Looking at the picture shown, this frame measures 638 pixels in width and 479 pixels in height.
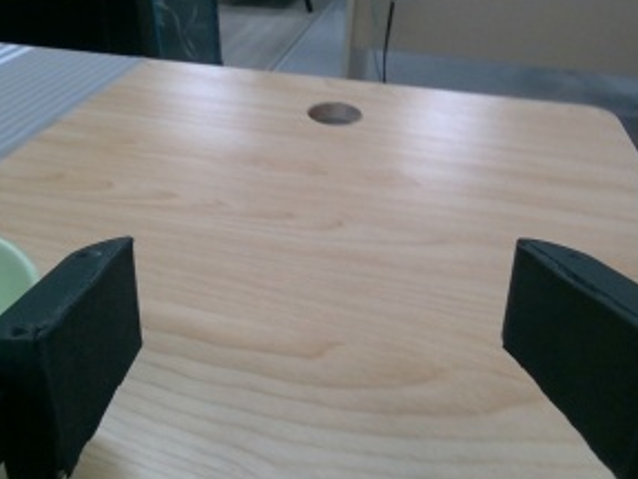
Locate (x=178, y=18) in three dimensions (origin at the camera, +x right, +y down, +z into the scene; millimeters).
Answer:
(-499, -781, 1659)

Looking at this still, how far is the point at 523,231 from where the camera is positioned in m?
0.317

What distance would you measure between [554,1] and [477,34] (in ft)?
0.673

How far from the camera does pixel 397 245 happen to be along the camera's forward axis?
0.300m

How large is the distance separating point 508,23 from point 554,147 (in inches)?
46.48

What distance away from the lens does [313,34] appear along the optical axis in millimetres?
2586

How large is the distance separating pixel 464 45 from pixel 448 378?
1431 mm

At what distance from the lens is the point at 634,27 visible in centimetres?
135.6

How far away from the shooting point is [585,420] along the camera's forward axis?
0.075 metres

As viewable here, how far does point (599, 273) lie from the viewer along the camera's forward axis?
78mm

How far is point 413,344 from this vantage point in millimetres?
243

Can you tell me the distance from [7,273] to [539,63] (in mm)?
1590

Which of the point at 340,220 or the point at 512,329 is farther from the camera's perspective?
the point at 340,220

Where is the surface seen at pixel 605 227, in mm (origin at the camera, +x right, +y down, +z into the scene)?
(185, -8, 326)

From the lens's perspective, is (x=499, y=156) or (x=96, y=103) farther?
(x=96, y=103)

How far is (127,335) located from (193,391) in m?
0.143

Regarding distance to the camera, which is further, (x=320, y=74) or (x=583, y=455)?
(x=320, y=74)

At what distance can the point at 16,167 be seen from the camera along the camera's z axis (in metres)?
0.348

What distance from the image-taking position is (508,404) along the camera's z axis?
22.2 centimetres

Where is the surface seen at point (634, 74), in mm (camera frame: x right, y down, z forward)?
(900, -473, 1436)

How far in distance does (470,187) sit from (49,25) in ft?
4.533

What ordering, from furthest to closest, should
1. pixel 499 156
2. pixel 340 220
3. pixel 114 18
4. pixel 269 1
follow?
pixel 269 1, pixel 114 18, pixel 499 156, pixel 340 220

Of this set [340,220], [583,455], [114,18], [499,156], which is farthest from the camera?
[114,18]
